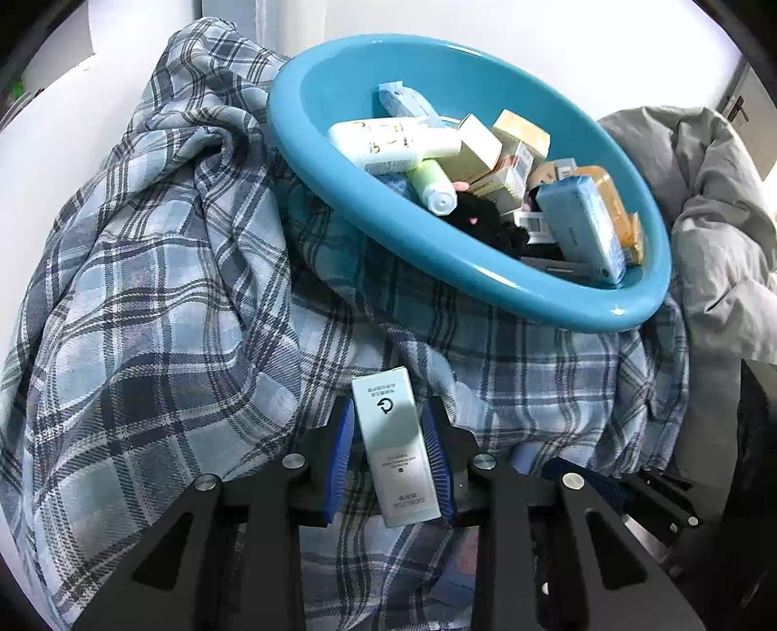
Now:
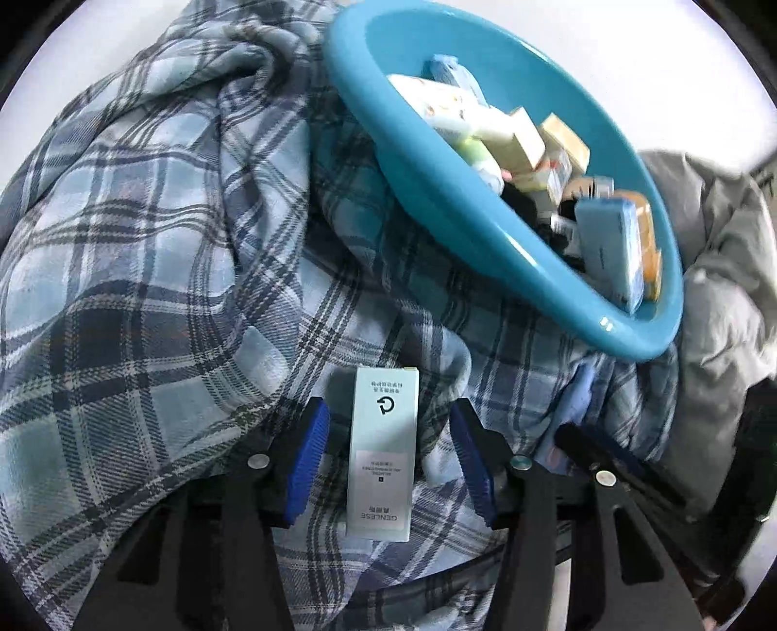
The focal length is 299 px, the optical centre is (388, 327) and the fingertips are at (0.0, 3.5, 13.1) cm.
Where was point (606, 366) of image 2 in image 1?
[610, 340]
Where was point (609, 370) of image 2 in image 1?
[615, 343]
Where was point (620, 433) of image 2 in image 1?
[637, 400]
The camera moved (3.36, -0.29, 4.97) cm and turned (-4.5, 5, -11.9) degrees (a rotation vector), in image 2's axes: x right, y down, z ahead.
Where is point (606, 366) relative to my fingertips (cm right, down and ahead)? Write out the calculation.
Match in image 1: (610, 340)
Lens distortion: too large to triangulate
Depth by eye ≈ 15.3 cm
Right of the camera ≈ 14.0 cm
Down from the camera ≈ 2.5 cm
Offset = (right, down, depth) − fingertips = (14.0, 2.5, 15.3) − (0.0, 3.5, 13.1) = (14.0, -1.0, 2.2) cm
Would the fingertips close on that exact spot? no
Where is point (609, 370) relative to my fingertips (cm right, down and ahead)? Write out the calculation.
Match in image 1: (615, 343)
Lens distortion: too large to triangulate
Depth by eye ≈ 15.2 cm
Right of the camera ≈ 14.2 cm
Down from the camera ≈ 2.7 cm
Offset = (right, down, depth) − fingertips = (14.2, 2.7, 15.2) − (0.0, 3.5, 13.1) = (14.2, -0.8, 2.1) cm
Would the fingertips close on that exact spot? no
